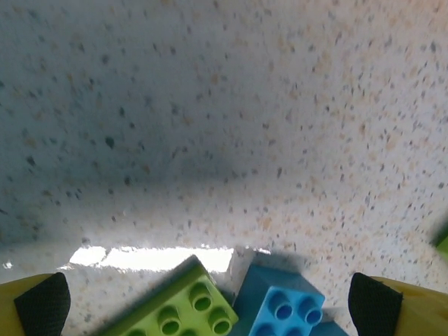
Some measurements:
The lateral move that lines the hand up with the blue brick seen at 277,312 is 3.0 cm right.
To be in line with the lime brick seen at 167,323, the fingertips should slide 1.7 cm left.
